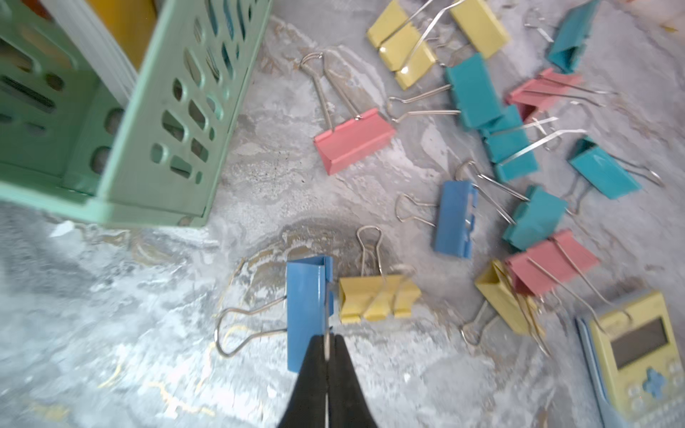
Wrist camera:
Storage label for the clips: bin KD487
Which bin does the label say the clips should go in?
The label says they should go in bin KD487.
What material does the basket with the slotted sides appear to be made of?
It appears to be made of plastic.
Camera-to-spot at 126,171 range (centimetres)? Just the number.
7.4
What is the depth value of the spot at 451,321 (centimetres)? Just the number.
18.2
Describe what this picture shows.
Colourful binder clips are scattered on a grey marbled surface, with a green basket at the upper left, a small yellow device with a screen at the lower right, and a dark gripper at the bottom edge.
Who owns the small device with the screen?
I can't tell from the photo who owns it.
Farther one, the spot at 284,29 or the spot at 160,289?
spot at 284,29
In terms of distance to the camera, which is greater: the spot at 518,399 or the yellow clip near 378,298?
spot at 518,399
